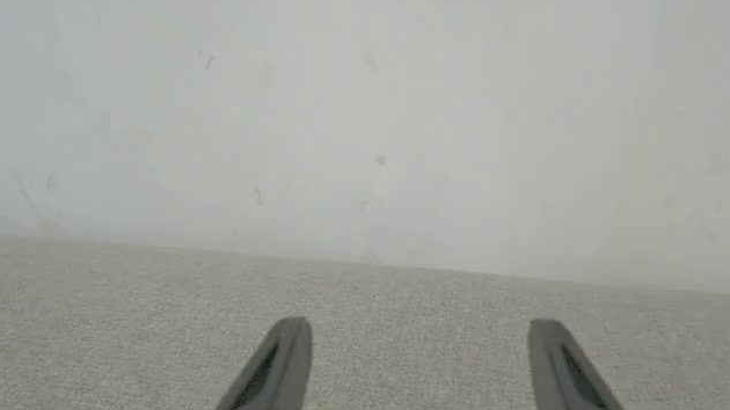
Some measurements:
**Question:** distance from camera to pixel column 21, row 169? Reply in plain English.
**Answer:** Pixel column 21, row 169 is at a depth of 25.4 inches.

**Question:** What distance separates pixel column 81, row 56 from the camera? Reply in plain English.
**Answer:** Measured from the camera, pixel column 81, row 56 is 22.2 inches away.

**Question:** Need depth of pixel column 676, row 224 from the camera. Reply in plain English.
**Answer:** The scene depth at pixel column 676, row 224 is 20.1 inches.

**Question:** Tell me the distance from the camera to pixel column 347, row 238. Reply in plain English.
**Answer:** The picture puts pixel column 347, row 238 at a depth of 23.4 inches.

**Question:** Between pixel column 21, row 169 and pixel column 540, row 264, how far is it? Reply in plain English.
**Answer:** The estimated distance from pixel column 21, row 169 to pixel column 540, row 264 is 21.9 inches.

